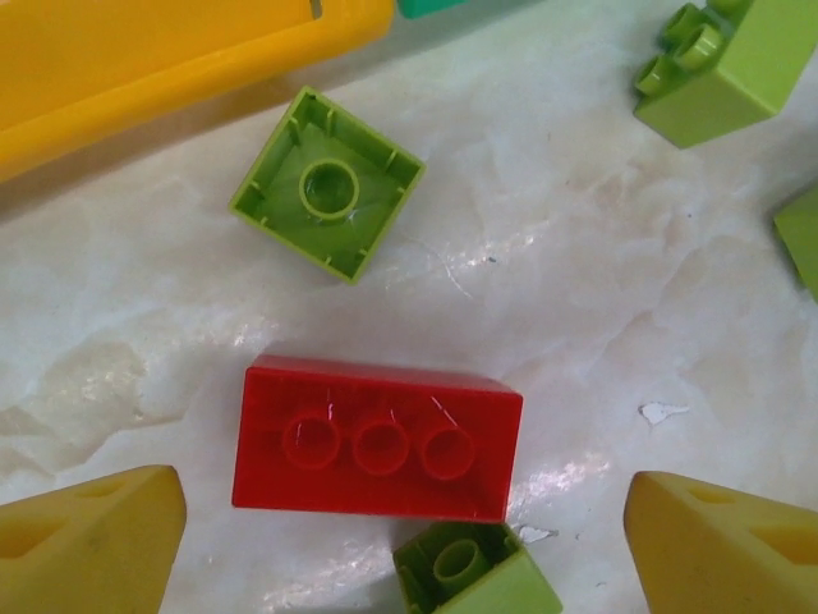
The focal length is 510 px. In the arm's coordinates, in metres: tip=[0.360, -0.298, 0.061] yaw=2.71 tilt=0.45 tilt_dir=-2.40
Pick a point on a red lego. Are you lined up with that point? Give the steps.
Red lego: pixel (378, 439)
Where the gripper would land: (387, 457)
Error right in the image ≈ -0.002 m
Error up in the image ≈ 0.004 m
Image right, in the arm's axes = (cos(yaw), sin(yaw)) = (cos(2.71), sin(2.71)) = (-0.908, 0.418)
Image up, in the arm's axes = (-sin(yaw), cos(yaw)) = (-0.418, -0.908)
Move = error right × image right + error up × image up = -0.002 × (-0.908, 0.418) + 0.004 × (-0.418, -0.908) = (0.000, -0.004) m
New position = tip + move = (0.360, -0.298) + (0.000, -0.004) = (0.360, -0.302) m
Length of the move = √(0.000² + (-0.004)²) = 0.004 m
Lined up (within 0.02 m)? 0.004 < 0.02, so yes
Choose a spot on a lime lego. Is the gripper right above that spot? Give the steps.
Lime lego: pixel (473, 572)
Where the gripper would land: (387, 457)
Error right in the image ≈ 0.020 m
Error up in the image ≈ -0.028 m
Image right, in the arm's axes = (cos(yaw), sin(yaw)) = (cos(2.71), sin(2.71)) = (-0.908, 0.418)
Image up, in the arm's axes = (-sin(yaw), cos(yaw)) = (-0.418, -0.908)
Move = error right × image right + error up × image up = 0.020 × (-0.908, 0.418) + (-0.028) × (-0.418, -0.908) = (-0.006, 0.034) m
New position = tip + move = (0.360, -0.298) + (-0.006, 0.034) = (0.354, -0.264) m
Length of the move = √((-0.006)² + 0.034²) = 0.035 m
Lined up (within 0.02 m)? 0.035 ≥ 0.02, so no
